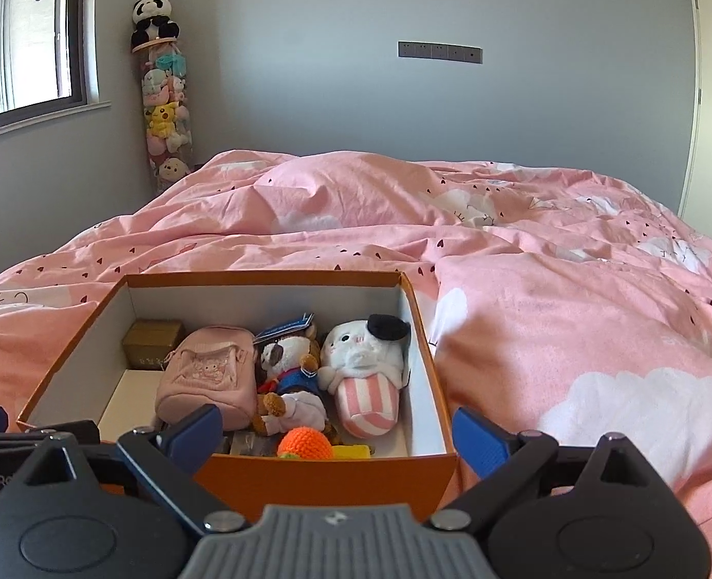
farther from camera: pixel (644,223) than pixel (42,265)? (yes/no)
Yes.
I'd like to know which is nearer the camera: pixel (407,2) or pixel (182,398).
Pixel (182,398).
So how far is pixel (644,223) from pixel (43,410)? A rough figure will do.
118 cm.
